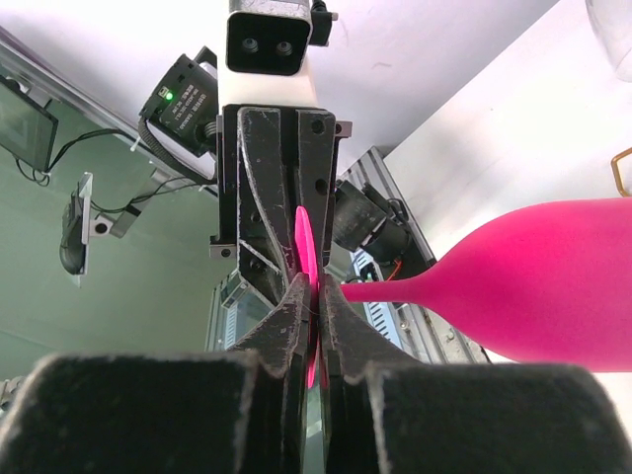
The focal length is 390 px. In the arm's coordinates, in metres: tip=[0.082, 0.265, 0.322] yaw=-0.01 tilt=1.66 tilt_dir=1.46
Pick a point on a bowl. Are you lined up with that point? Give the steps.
Bowl: at (553, 286)
Where the gripper would land if it went straight down: (602, 458)
Gap right in the picture ≈ 0.064 m (as if seen from straight overhead; perspective puts the point's pixel left of the landing spot)
Gap up in the picture ≈ -0.004 m
Picture right, in the arm's axes = (cos(yaw), sin(yaw)) = (cos(-0.01), sin(-0.01)) = (1.000, -0.010)
Picture up, in the arm's axes = (-sin(yaw), cos(yaw)) = (0.010, 1.000)
Move = gap right × picture right + gap up × picture up = 0.064 × (1.000, -0.010) + (-0.004) × (0.010, 1.000) = (0.064, -0.005) m
Target = tip + move = (0.082, 0.265) + (0.064, -0.005) = (0.146, 0.260) m
Length of the move = √(0.064² + (-0.005)²) = 0.064 m
Lined up (within 0.02 m)? 0.064 ≥ 0.02, so no
